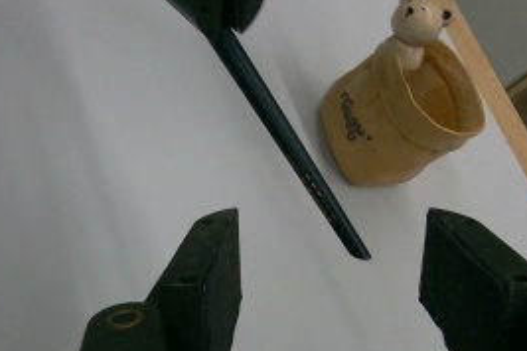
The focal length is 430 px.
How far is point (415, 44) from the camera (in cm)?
23.3
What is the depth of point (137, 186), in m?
0.218
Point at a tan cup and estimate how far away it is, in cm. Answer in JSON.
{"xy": [401, 117], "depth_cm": 23.7}
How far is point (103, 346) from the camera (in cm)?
6.1
